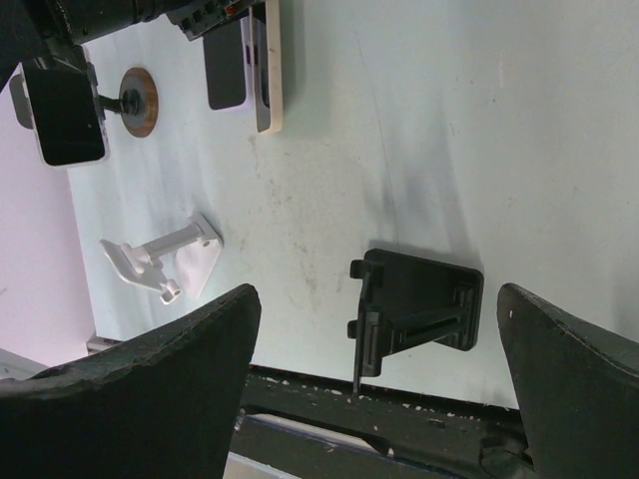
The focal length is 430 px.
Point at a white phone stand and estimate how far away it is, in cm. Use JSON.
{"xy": [193, 241], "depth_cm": 51.9}
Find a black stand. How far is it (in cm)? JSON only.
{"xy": [419, 294], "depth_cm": 36.5}
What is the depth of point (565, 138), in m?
0.301
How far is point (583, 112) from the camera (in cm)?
29.2
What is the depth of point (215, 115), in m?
0.509
